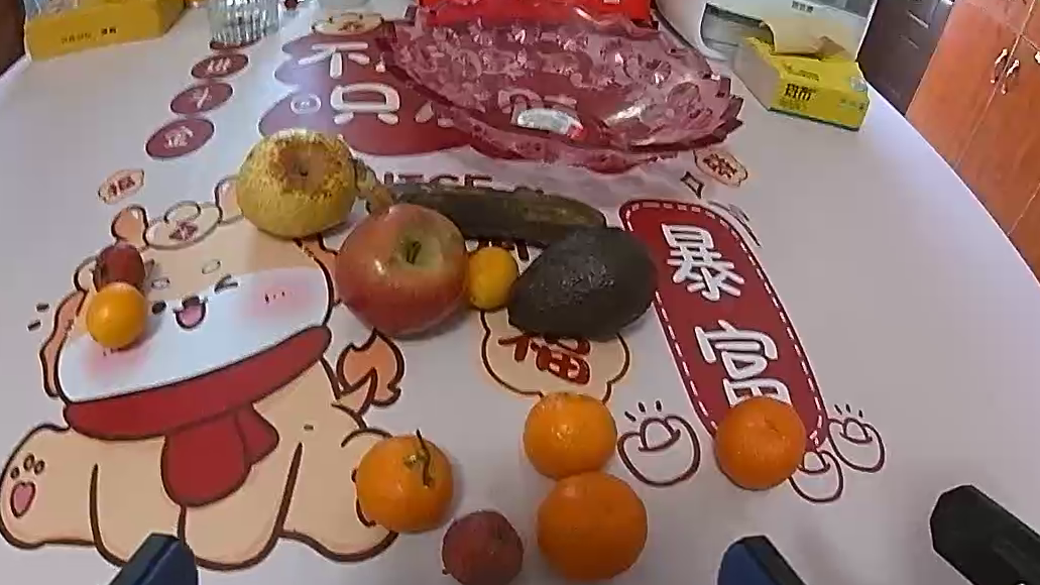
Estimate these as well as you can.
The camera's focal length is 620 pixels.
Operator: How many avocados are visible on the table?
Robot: One avocado
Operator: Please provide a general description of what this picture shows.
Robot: The picture shows assorted fruit spread across a white table decorated with a cartoon animal and Chinese characters, with a pink translucent dish and yellow boxes behind it.
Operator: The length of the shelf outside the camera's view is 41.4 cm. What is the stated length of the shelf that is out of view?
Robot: 41.4 cm
Operator: How far should the jaws open to grab the red apple at [401, 284], in inches?
Robot: 2.5 inches
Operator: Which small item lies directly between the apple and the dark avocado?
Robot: A small yellow-orange citrus fruit lies between them.
Operator: So how far is the yellow pear at [299, 182] from the avocado at [582, 284], in inches?
Robot: 6.4 inches
